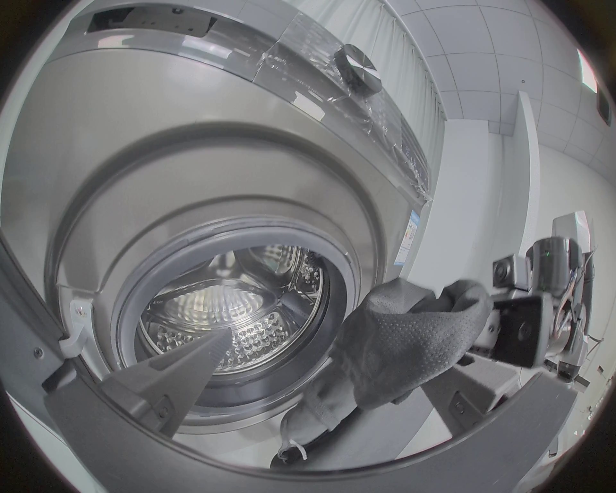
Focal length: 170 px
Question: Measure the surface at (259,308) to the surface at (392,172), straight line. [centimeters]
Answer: 53.4 centimetres

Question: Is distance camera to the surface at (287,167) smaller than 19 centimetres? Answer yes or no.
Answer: yes

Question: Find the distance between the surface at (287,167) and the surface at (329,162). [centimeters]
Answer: 4.4 centimetres

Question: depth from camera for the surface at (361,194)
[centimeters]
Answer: 19.1 centimetres

